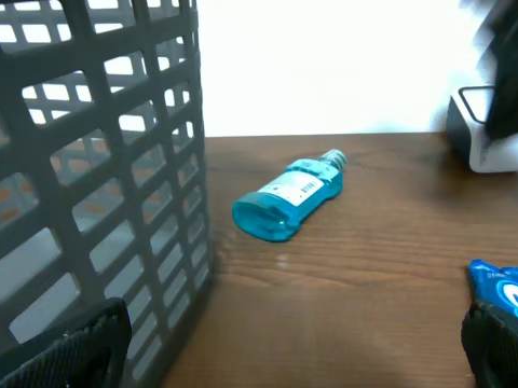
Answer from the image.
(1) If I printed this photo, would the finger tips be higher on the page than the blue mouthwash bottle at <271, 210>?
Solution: no
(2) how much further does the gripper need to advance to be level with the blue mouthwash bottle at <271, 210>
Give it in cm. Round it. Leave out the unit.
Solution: 25
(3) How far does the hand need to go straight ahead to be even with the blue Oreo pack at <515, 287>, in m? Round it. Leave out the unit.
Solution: 0.14
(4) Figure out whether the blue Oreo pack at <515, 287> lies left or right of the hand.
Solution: right
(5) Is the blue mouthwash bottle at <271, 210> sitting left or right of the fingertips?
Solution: left
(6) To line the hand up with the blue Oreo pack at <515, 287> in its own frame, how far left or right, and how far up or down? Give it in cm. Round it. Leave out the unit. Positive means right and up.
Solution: (17, -11)
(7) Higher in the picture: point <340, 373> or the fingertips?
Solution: the fingertips
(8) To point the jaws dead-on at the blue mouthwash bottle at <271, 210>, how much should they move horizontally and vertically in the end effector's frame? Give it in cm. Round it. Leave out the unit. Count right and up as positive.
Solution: (-2, -10)
